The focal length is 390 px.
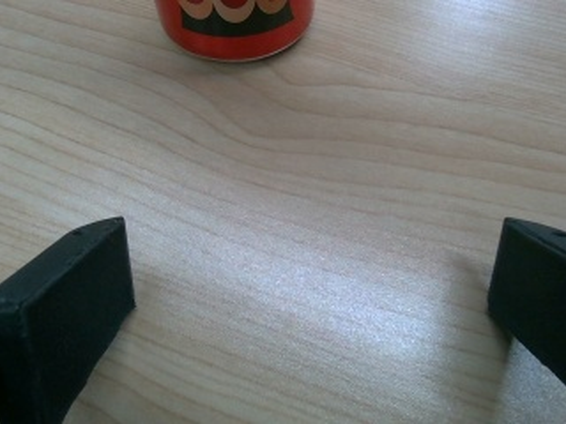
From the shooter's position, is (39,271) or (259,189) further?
(259,189)

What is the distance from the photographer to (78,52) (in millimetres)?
139

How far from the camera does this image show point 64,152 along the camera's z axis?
11.9cm

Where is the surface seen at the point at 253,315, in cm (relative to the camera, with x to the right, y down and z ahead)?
(-0.7, 2.6, 9.7)

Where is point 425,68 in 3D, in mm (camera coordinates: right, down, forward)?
(51, -51, 137)

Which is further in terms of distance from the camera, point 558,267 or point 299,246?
point 299,246

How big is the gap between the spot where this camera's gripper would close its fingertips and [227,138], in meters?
0.040

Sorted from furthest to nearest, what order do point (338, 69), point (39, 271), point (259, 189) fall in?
point (338, 69)
point (259, 189)
point (39, 271)

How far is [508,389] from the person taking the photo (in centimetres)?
9.1

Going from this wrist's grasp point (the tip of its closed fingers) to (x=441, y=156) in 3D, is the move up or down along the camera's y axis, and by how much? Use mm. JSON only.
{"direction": "up", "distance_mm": 24}

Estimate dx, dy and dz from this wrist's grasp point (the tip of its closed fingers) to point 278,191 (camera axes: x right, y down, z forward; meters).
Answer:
(-0.008, -0.012, 0.001)

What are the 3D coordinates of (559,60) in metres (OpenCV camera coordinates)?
(0.100, -0.055, 0.140)

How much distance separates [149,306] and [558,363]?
0.291ft

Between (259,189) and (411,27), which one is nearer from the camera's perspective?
(259,189)

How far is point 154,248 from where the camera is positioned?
105 mm

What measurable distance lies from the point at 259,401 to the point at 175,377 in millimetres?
21

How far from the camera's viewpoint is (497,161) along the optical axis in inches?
4.71

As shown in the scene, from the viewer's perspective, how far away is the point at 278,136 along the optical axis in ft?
0.402

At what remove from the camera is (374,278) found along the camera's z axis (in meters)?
0.102

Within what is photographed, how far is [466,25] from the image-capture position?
148mm

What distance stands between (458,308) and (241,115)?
86mm

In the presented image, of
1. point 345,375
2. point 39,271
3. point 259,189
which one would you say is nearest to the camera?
point 39,271

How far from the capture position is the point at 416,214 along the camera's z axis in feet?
0.364

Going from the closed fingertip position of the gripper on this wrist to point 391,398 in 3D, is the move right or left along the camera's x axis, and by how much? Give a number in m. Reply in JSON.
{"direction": "right", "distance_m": 0.019}

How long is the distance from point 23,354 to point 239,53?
107 millimetres

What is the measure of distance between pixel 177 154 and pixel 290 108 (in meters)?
0.040
